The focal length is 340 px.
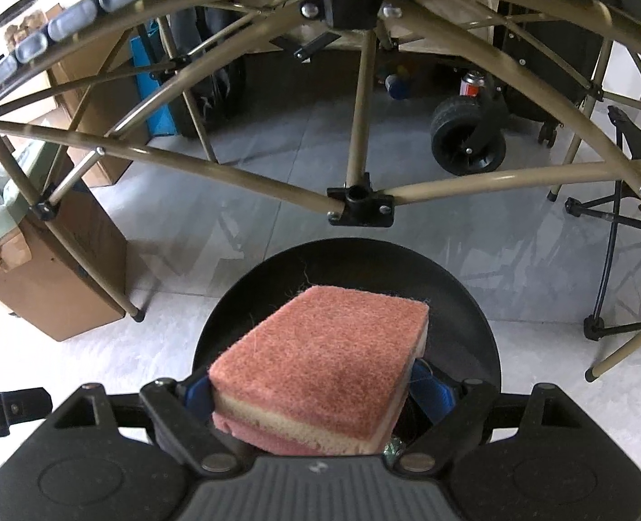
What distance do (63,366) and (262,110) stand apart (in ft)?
2.90

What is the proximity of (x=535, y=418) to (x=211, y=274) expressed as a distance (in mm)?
612

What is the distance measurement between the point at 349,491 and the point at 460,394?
2.20 inches

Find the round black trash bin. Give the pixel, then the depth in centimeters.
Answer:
[478, 320], 22.4 centimeters

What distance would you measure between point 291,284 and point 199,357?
9.7 cm

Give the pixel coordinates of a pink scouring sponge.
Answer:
(319, 365)

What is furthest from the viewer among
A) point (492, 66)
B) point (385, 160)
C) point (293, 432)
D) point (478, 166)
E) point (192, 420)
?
point (385, 160)

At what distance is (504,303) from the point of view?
0.52 metres

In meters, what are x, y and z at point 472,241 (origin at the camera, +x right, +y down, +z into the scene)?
(0.290, -0.040, 0.601)

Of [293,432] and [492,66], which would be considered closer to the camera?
[293,432]

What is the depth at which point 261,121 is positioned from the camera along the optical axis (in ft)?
3.03

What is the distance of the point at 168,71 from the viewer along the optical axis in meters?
0.55

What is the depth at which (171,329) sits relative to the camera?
55.7 centimetres

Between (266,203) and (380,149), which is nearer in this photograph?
(266,203)

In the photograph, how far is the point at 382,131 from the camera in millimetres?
833

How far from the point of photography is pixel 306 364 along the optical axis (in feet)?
0.35

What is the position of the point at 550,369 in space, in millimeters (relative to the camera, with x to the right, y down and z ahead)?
(379, 172, 439)

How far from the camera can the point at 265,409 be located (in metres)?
0.09

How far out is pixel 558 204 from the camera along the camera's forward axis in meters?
0.64
